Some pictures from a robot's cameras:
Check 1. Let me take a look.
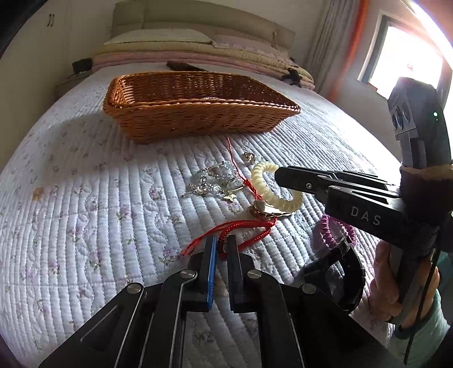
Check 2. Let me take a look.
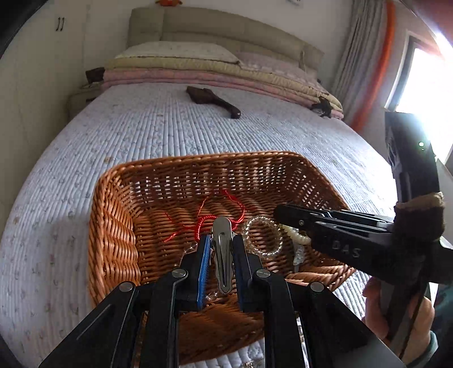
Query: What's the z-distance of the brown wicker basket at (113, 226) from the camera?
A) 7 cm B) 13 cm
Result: B)
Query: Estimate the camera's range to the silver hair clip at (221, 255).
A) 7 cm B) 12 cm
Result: B)
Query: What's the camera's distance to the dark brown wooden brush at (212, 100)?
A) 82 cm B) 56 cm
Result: B)
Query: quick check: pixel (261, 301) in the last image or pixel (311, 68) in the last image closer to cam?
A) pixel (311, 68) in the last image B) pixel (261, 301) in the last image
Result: B)
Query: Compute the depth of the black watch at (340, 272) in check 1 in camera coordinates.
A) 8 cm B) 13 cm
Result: B)
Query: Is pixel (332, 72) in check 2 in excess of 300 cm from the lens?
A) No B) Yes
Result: A)
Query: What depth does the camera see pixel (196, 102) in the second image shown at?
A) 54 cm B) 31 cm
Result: A)
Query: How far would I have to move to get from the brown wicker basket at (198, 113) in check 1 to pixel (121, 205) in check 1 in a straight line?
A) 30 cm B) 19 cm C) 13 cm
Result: C)
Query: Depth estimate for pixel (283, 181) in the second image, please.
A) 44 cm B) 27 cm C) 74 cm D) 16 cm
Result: B)
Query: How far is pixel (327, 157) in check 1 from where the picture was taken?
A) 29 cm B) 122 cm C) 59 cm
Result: A)
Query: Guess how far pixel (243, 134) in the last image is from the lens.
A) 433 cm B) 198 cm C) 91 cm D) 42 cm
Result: D)
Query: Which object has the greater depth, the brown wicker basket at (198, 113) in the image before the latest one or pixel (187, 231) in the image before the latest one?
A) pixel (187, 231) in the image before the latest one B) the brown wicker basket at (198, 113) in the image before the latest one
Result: B)
